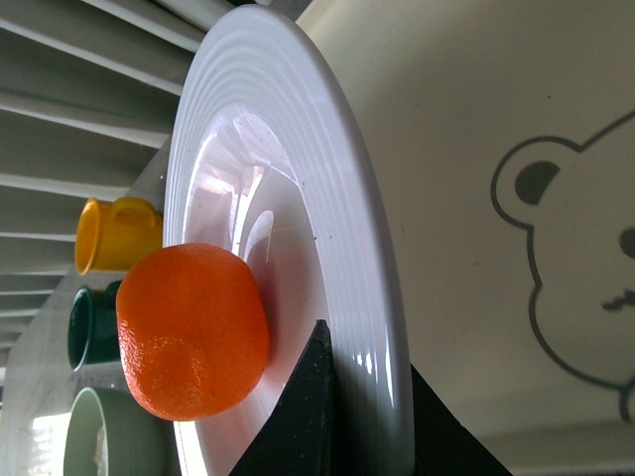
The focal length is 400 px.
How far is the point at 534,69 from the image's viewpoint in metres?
0.151

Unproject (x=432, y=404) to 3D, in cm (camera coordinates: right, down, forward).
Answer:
(2.1, 2.9, 7.1)

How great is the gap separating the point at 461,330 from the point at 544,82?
0.329ft

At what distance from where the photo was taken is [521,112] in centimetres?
15.2

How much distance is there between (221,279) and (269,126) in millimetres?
61

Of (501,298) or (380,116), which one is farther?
(380,116)

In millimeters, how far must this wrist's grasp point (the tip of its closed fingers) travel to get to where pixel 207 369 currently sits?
63

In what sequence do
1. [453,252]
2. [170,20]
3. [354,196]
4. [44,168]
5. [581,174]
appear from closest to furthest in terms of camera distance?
[354,196] < [581,174] < [453,252] < [170,20] < [44,168]

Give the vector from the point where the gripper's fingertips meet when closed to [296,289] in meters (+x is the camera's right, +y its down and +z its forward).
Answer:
(-0.016, -0.005, 0.049)

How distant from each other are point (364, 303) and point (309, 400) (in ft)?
0.069

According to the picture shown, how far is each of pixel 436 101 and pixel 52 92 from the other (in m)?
0.359

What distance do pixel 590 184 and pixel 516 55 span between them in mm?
63

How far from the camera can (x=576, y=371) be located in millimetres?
128

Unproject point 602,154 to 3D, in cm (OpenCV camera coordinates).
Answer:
(9.5, -3.0, 13.0)

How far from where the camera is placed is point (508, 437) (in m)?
0.140

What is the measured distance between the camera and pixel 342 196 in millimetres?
68

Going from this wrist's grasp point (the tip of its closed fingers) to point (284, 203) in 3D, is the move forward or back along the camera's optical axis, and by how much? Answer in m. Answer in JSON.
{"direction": "forward", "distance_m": 0.050}

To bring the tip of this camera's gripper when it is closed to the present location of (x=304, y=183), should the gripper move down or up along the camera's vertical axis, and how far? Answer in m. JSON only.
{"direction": "up", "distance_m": 0.035}

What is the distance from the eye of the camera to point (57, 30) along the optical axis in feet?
0.970

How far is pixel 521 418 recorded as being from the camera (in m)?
0.138

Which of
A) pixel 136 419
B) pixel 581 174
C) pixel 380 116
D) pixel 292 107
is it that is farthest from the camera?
pixel 136 419

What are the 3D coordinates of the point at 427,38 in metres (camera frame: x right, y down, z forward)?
(0.053, -0.100, 0.191)

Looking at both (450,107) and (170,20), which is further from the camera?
(170,20)

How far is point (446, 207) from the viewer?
17.2 cm

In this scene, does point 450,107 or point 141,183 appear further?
point 141,183

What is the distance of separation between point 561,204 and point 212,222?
0.148m

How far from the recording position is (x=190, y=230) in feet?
0.661
